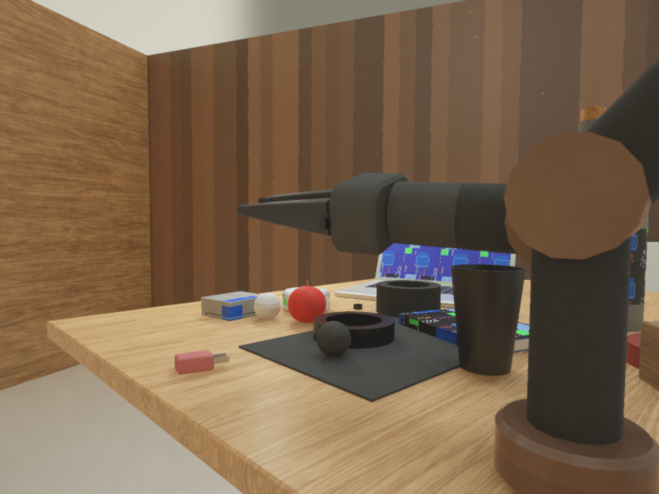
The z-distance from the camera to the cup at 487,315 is 17.1 inches.
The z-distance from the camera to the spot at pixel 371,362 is 19.0 inches.
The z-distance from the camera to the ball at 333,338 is 19.1 inches.
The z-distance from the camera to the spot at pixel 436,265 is 41.4 inches.
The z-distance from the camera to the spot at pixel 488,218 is 12.0 inches.
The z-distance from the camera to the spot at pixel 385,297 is 28.7 inches.
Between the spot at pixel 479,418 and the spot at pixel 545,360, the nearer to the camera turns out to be the spot at pixel 545,360.
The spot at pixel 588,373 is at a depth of 9.4 inches.
